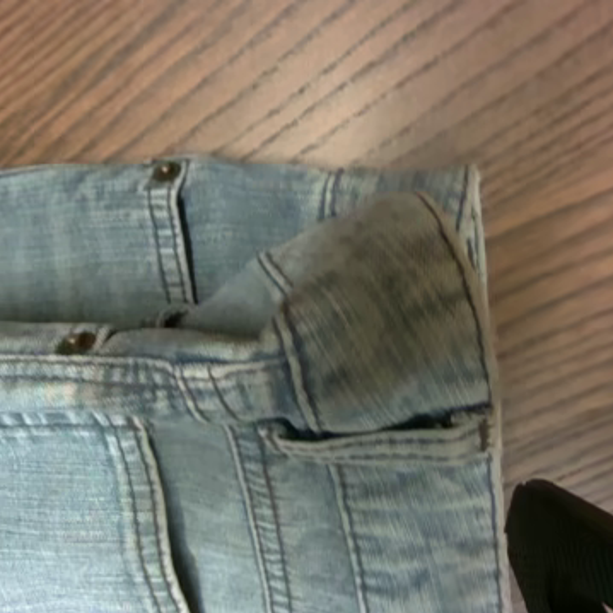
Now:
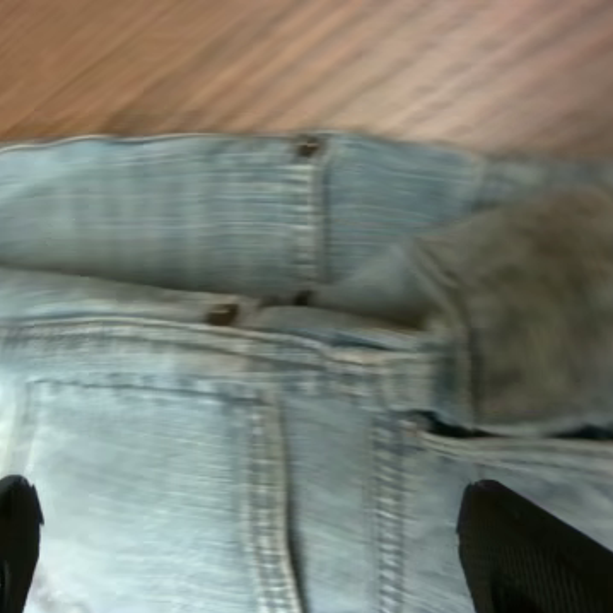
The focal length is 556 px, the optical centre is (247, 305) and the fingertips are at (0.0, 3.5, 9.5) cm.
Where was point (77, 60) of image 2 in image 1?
out of view
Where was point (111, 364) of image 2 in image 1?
out of view
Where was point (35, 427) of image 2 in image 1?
out of view
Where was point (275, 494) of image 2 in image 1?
[157, 519]
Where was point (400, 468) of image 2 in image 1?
[269, 478]
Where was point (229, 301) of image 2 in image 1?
[81, 329]
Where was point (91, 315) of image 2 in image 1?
out of view
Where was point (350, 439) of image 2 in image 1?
[221, 454]
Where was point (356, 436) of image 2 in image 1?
[224, 450]
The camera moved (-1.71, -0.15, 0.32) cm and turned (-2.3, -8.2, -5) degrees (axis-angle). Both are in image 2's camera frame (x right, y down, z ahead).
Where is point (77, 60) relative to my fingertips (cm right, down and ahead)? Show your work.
In image 1: out of view, so can't triangulate
Depth ≈ 21.8 cm
Right of the camera = (x − centre x) × depth ÷ focal length = (77 − 247) × 21.8 ÷ 556 = -6.7 cm
Down from the camera = (y − centre y) × depth ÷ focal length = (60 − 305) × 21.8 ÷ 556 = -9.6 cm
Offset = (right, down, depth) − fingertips = (-6.7, -9.6, 21.8) − (0.0, 3.5, 9.5) = (-6.7, -13.1, 12.3) cm
Would closing now pinch that exact spot? no
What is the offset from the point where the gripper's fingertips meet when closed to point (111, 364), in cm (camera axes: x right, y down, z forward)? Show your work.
In image 1: out of view, so can't triangulate
Depth ≈ 22.0 cm
Right of the camera = (x − centre x) × depth ÷ focal length = (111 − 247) × 22.0 ÷ 556 = -5.4 cm
Down from the camera = (y − centre y) × depth ÷ focal length = (364 − 305) × 22.0 ÷ 556 = 2.3 cm
Offset = (right, down, depth) − fingertips = (-5.4, 2.3, 22.0) − (0.0, 3.5, 9.5) = (-5.4, -1.2, 12.5) cm
Would closing now pinch that exact spot? no
